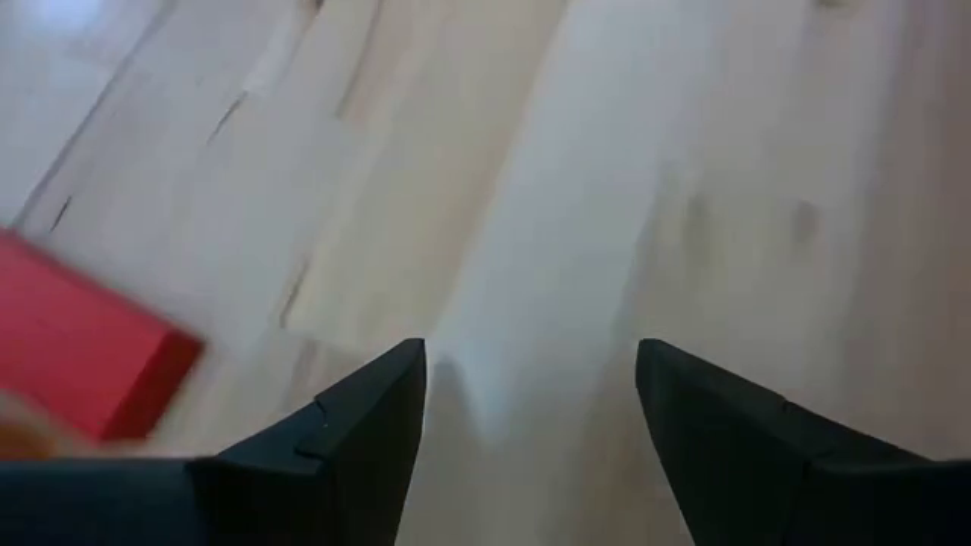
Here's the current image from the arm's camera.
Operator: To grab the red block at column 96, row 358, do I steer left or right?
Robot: left
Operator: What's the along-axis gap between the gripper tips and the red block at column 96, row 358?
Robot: 7 millimeters
